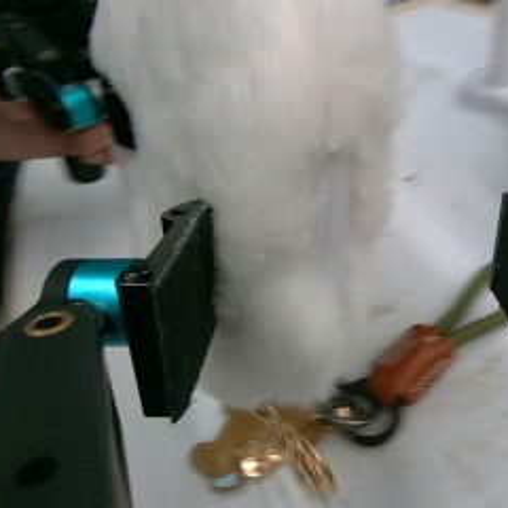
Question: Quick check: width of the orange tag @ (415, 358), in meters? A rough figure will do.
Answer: 0.02 meters.

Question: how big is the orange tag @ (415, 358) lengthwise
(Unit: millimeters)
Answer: 39 millimeters.

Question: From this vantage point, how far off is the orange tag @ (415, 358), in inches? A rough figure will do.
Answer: 7 inches.

